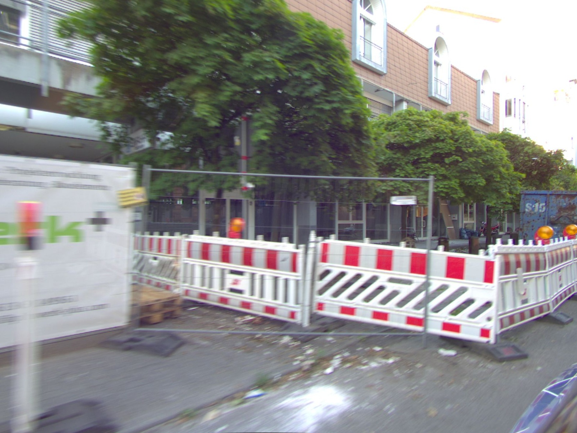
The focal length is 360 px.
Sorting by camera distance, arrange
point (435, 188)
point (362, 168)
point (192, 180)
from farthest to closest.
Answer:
point (435, 188), point (362, 168), point (192, 180)

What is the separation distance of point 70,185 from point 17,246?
0.73 meters

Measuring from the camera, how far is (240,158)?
599 centimetres

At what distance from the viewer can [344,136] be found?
20.4 ft

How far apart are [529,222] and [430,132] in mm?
6326

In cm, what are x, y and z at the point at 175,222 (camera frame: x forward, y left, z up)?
(1171, 377, -18)

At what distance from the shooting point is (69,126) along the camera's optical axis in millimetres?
9291

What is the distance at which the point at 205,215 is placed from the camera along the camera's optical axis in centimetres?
1243

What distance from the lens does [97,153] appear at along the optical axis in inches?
498

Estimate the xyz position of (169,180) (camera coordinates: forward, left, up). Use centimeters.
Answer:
(636, 215, 62)

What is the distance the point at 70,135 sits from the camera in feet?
31.1

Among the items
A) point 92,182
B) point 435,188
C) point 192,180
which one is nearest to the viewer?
point 92,182

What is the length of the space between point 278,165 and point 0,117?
23.9 feet

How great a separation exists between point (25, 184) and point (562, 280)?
791 cm

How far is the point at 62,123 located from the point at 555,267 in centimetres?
1134

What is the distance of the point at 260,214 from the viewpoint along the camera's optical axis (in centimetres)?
1425

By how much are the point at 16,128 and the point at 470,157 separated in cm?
1159

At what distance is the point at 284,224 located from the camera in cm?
1546

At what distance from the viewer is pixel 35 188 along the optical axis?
3289mm

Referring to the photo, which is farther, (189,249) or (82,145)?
(82,145)

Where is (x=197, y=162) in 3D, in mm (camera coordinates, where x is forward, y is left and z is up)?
(7618, 1973, 1116)

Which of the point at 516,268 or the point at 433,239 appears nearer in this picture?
the point at 516,268

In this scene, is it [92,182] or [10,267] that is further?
[92,182]
